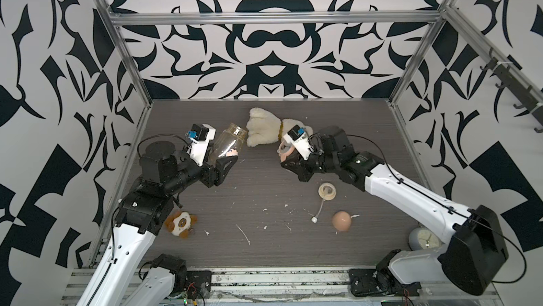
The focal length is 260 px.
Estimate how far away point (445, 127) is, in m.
0.94
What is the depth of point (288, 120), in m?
1.05
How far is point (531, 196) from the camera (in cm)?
64.9
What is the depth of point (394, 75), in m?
1.16
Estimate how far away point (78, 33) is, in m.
0.81
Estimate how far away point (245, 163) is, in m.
1.02
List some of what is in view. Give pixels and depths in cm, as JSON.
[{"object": "pink bottle cap", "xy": [341, 221], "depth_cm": 84.1}]
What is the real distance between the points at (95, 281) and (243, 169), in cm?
62.7
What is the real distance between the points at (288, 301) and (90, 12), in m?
1.10
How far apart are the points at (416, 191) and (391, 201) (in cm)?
5.7
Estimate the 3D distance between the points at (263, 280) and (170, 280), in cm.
27.9
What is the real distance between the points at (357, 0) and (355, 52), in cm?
22.3
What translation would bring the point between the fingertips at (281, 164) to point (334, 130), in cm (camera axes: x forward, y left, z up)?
-16.5, -11.2, 10.4
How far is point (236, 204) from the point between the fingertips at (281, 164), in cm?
25.0
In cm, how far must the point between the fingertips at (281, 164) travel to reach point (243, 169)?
25.9
